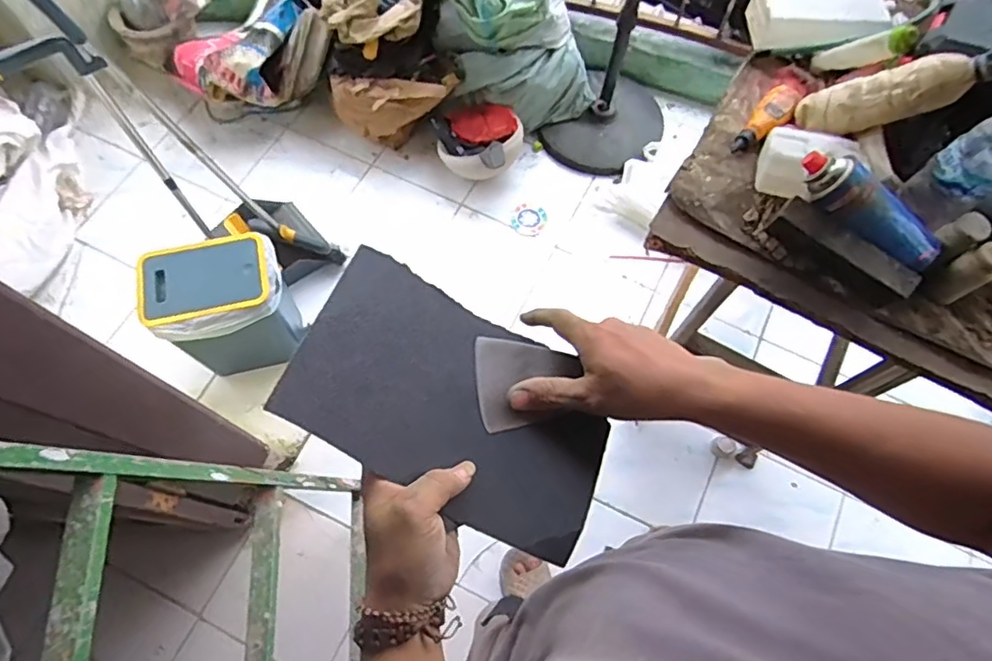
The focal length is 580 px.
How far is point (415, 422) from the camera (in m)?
0.38
